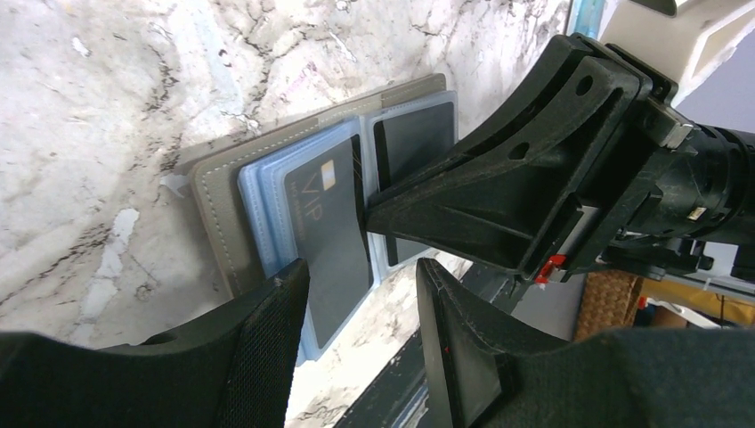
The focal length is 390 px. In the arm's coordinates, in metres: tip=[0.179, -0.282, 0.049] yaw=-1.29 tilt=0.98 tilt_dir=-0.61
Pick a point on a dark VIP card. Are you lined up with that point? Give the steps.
Dark VIP card: pixel (323, 183)
Going straight down, the gripper lands at: (316, 249)
Gap right in the picture ≈ 0.007 m
Gap up in the picture ≈ 0.027 m
Picture right, in the arm's axes = (cos(yaw), sin(yaw)) = (cos(-1.29), sin(-1.29)) = (0.277, -0.961)
Picture up, in the arm's axes = (-sin(yaw), cos(yaw)) = (0.961, 0.277)
Move = gap right × picture right + gap up × picture up = 0.007 × (0.277, -0.961) + 0.027 × (0.961, 0.277) = (0.028, 0.001) m
Goal = tip + move = (0.179, -0.282) + (0.028, 0.001) = (0.207, -0.281) m
Length of the move = √(0.028² + 0.001²) = 0.028 m
Lined up (within 0.02 m)? 0.028 ≥ 0.02, so no
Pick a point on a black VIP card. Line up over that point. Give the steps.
Black VIP card: pixel (415, 135)
Going straight down, the gripper lands at: (316, 249)
Gap right in the picture ≈ 0.072 m
Gap up in the picture ≈ 0.042 m
Picture right, in the arm's axes = (cos(yaw), sin(yaw)) = (cos(-1.29), sin(-1.29)) = (0.277, -0.961)
Picture up, in the arm's axes = (-sin(yaw), cos(yaw)) = (0.961, 0.277)
Move = gap right × picture right + gap up × picture up = 0.072 × (0.277, -0.961) + 0.042 × (0.961, 0.277) = (0.060, -0.058) m
Goal = tip + move = (0.179, -0.282) + (0.060, -0.058) = (0.239, -0.340) m
Length of the move = √(0.060² + (-0.058)²) = 0.083 m
Lined up to begin with (within 0.02 m)? 0.083 ≥ 0.02, so no
